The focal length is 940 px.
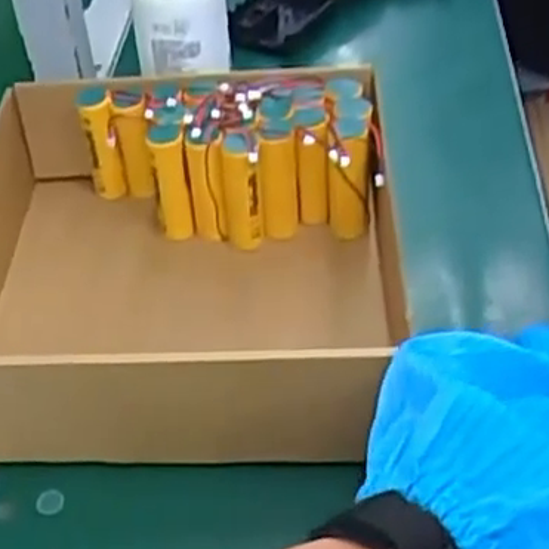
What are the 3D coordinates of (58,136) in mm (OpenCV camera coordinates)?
(-140, -89, 593)

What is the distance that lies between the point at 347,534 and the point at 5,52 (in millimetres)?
880

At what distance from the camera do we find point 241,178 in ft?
1.722

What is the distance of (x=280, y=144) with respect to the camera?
0.516 m

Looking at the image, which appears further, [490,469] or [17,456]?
[17,456]

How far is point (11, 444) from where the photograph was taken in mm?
436

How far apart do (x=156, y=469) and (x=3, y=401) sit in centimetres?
8.1

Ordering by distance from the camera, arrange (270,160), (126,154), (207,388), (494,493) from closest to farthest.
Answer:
(494,493), (207,388), (270,160), (126,154)

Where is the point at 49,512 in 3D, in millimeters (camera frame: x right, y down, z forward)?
(-106, 113, 433)

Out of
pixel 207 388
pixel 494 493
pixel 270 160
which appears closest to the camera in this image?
pixel 494 493

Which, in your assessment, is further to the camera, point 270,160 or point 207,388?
point 270,160

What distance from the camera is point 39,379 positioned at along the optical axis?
15.98 inches

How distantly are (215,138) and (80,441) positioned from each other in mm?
186

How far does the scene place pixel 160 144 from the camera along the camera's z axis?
20.61 inches

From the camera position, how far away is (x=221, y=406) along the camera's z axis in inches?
16.46

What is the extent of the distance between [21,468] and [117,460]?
4.9 cm

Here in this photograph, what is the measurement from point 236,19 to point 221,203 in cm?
24.8

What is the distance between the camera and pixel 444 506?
332mm

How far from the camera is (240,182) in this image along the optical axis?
0.528 metres

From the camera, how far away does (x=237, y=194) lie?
1.758 ft

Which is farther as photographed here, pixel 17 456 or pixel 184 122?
pixel 184 122

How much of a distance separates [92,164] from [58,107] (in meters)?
0.042

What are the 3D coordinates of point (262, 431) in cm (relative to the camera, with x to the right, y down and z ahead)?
(-0.6, 7.2, 42.9)
